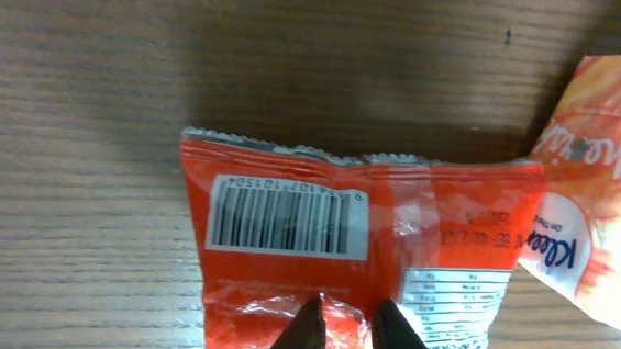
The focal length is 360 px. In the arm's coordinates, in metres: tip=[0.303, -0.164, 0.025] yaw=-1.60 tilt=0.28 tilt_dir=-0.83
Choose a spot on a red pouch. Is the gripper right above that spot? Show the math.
Red pouch: pixel (320, 247)
Going straight down, the gripper lands at: (342, 318)
Offset right in the picture ≈ -0.006 m
Offset up in the picture ≈ 0.020 m
Picture right, in the arm's axes = (cos(yaw), sin(yaw)) = (cos(-1.60), sin(-1.60)) = (-0.029, -1.000)
Picture up, in the arm's axes = (-sin(yaw), cos(yaw)) = (1.000, -0.029)
Move = offset right × picture right + offset up × picture up = -0.006 × (-0.029, -1.000) + 0.020 × (1.000, -0.029) = (0.020, 0.005) m
New position = tip + move = (0.303, -0.164) + (0.020, 0.005) = (0.323, -0.159) m
Distance to move = √(0.020² + 0.005²) = 0.021 m
Lined up (within 0.02 m)? 0.021 ≥ 0.02, so no
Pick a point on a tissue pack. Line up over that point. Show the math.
Tissue pack: pixel (618, 203)
Going straight down, the gripper lands at: (342, 318)
Offset right in the picture ≈ 0.073 m
Offset up in the picture ≈ 0.031 m
Picture right, in the arm's axes = (cos(yaw), sin(yaw)) = (cos(-1.60), sin(-1.60)) = (-0.029, -1.000)
Picture up, in the arm's axes = (-sin(yaw), cos(yaw)) = (1.000, -0.029)
Move = offset right × picture right + offset up × picture up = 0.073 × (-0.029, -1.000) + 0.031 × (1.000, -0.029) = (0.029, -0.074) m
New position = tip + move = (0.303, -0.164) + (0.029, -0.074) = (0.332, -0.238) m
Distance to move = √(0.029² + (-0.074)²) = 0.079 m
Lined up before the move (within 0.02 m)? 0.079 ≥ 0.02, so no
